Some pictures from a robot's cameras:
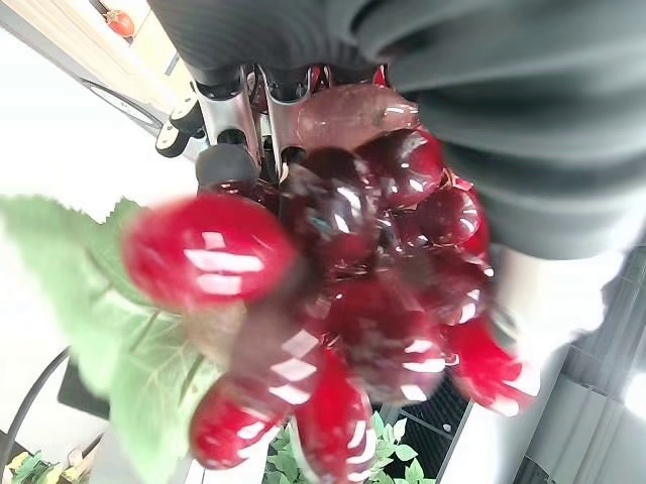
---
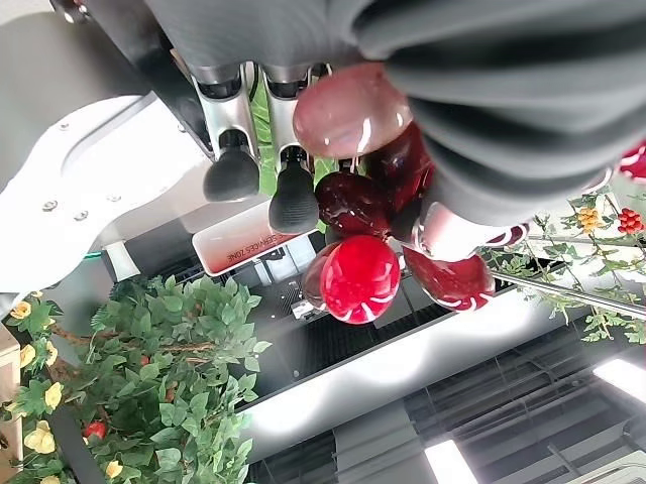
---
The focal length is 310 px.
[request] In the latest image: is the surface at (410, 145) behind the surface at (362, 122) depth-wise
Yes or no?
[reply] Yes.
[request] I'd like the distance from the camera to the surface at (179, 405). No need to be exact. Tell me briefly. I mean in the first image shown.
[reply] Somewhere near 10 cm.
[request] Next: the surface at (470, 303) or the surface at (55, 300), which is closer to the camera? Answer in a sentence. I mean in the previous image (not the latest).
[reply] That's the surface at (470, 303).
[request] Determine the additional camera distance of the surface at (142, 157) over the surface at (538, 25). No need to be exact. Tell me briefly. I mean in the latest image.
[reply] Just about 7 cm.
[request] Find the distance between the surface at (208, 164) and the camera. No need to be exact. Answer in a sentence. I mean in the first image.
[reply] That's 11 cm.
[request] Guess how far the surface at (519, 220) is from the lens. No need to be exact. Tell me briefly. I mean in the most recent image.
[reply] 7 cm, roughly.
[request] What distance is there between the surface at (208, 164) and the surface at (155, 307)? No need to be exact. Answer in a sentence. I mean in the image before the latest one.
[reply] They're about 5 cm apart.
